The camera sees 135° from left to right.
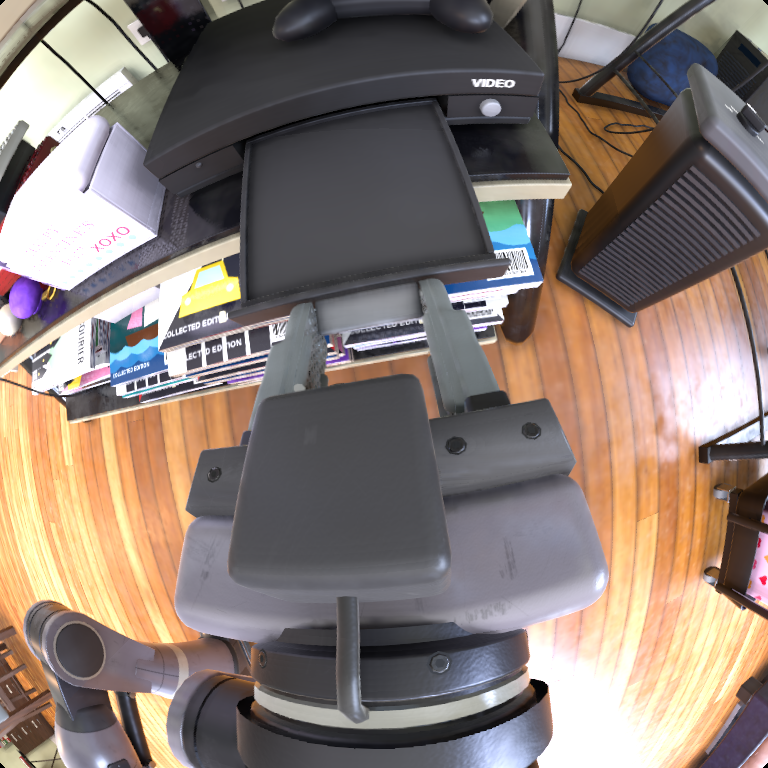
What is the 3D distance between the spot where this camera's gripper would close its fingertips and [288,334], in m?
0.043

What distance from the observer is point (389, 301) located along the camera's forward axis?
0.145 metres

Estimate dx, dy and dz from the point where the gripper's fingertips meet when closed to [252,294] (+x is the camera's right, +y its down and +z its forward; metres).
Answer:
(-0.063, -0.014, 0.004)

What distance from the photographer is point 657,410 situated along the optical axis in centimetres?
46.2

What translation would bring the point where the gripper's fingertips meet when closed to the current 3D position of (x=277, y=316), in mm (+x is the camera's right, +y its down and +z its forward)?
(-48, -1, 5)

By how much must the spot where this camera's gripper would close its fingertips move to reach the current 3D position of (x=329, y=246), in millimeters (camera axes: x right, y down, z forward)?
(-22, -38, 2)

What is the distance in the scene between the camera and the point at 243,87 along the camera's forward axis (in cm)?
13.7

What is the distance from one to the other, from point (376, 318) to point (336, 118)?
0.149 meters

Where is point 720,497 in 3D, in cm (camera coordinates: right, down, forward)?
(71.7, 24.2, 39.3)

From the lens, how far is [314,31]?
0.411 ft

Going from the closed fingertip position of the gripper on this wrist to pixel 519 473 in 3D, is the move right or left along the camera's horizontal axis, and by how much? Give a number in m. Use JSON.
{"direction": "right", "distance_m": 0.035}

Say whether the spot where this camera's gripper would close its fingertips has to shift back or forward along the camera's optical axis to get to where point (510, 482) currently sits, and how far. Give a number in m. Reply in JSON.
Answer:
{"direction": "back", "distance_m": 0.092}

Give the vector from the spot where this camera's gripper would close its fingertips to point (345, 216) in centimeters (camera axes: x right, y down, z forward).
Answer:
(-1.4, -5.6, 0.2)

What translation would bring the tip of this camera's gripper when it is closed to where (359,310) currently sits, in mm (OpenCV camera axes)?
(-5, 0, -9)

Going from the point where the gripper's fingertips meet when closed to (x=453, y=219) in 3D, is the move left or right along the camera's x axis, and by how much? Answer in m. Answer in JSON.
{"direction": "right", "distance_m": 0.043}

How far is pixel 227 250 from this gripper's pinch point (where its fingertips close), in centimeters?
13.7

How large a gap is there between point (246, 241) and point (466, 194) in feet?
0.406

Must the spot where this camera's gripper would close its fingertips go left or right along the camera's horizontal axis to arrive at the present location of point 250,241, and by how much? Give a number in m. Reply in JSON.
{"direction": "left", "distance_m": 0.069}

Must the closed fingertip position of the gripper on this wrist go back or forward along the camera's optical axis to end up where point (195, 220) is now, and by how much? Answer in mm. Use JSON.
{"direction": "forward", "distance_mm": 38}

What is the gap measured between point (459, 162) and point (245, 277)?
134 millimetres
